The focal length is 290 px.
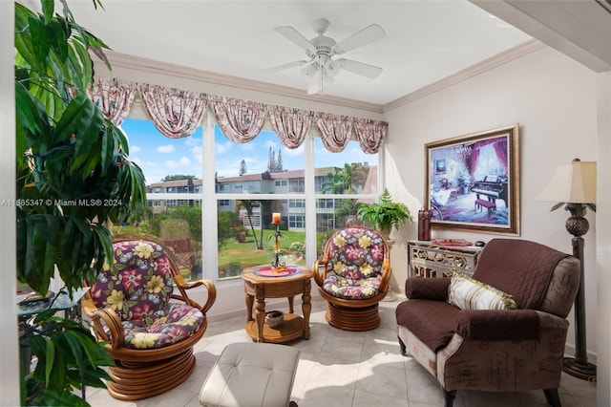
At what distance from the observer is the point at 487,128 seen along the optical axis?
308 cm

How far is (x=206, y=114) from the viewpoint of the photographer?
333cm

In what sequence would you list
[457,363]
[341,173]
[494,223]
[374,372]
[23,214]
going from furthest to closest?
1. [341,173]
2. [494,223]
3. [374,372]
4. [457,363]
5. [23,214]

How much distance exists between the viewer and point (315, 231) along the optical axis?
13.3 ft

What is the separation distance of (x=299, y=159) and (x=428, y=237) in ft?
6.34

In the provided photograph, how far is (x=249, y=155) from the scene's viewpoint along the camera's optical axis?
3631 mm

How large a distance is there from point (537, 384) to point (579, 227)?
120cm

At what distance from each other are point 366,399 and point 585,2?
8.39 ft

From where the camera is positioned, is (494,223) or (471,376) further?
(494,223)

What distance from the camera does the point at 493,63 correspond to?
2.96m

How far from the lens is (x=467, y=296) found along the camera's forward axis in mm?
2176

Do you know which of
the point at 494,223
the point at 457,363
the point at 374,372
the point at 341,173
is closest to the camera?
the point at 457,363

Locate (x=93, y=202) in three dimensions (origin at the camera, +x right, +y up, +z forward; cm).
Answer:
(-66, 0, 90)

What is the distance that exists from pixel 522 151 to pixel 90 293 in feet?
13.0

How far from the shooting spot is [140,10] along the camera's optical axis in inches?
84.4

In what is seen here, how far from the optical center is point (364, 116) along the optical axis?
4270 millimetres

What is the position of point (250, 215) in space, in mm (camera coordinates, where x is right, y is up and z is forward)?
(-694, -151, 3633)

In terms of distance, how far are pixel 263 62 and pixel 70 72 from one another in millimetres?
2316

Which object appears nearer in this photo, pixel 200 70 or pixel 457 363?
pixel 457 363

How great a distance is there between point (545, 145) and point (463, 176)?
0.80 metres

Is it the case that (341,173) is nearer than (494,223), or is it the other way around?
(494,223)

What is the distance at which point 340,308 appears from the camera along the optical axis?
10.1 ft

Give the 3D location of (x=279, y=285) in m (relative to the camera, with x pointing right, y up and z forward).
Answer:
(-0.24, -0.76, 2.66)
